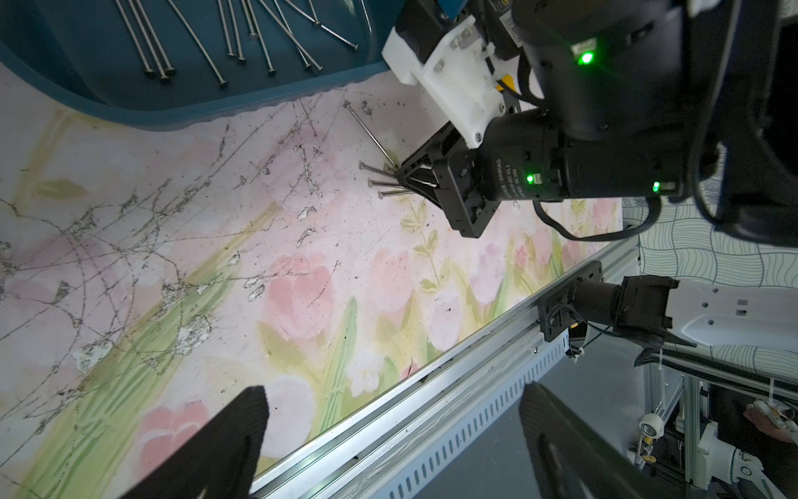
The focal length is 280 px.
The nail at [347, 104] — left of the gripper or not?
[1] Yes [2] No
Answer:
[1]
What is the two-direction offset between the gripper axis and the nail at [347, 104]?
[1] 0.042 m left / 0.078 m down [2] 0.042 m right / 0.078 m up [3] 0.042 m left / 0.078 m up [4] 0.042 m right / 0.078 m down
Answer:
[3]
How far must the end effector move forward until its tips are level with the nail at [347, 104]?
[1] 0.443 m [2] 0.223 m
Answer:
[2]
